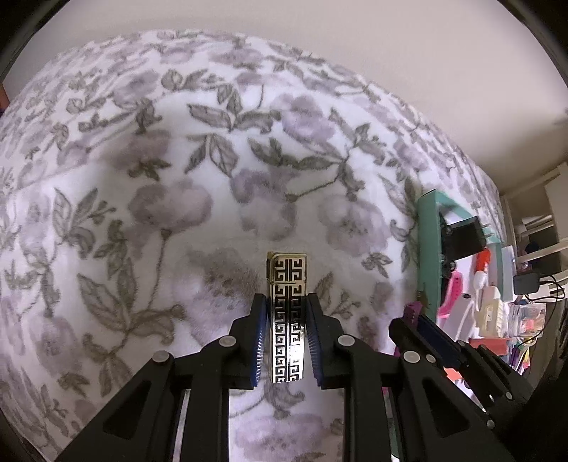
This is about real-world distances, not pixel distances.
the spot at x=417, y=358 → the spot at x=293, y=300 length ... 72 mm.
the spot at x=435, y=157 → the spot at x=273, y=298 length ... 329 mm.
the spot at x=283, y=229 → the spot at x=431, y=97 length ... 392 mm.
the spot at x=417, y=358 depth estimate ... 61 mm.
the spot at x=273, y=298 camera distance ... 114 mm.
